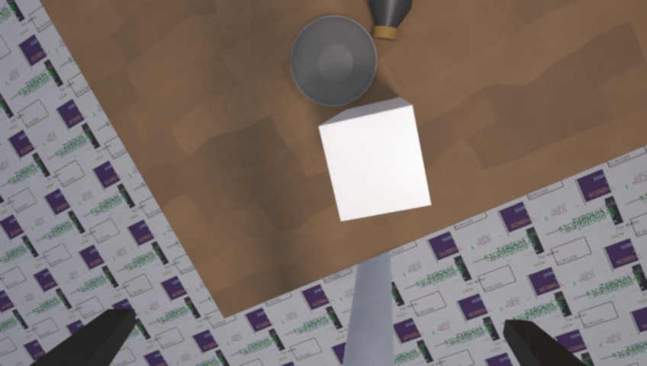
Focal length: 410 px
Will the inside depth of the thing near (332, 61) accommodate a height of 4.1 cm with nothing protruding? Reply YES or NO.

NO.

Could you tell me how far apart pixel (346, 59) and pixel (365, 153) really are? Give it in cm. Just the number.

26.6

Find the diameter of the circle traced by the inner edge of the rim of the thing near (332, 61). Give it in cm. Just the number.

10.9

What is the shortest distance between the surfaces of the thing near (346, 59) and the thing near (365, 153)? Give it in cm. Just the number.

0.8

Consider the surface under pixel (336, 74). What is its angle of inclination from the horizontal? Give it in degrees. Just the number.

0

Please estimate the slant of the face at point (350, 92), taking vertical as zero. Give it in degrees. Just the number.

47

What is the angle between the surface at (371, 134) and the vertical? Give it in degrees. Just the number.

90

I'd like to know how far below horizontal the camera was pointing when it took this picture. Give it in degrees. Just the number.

75

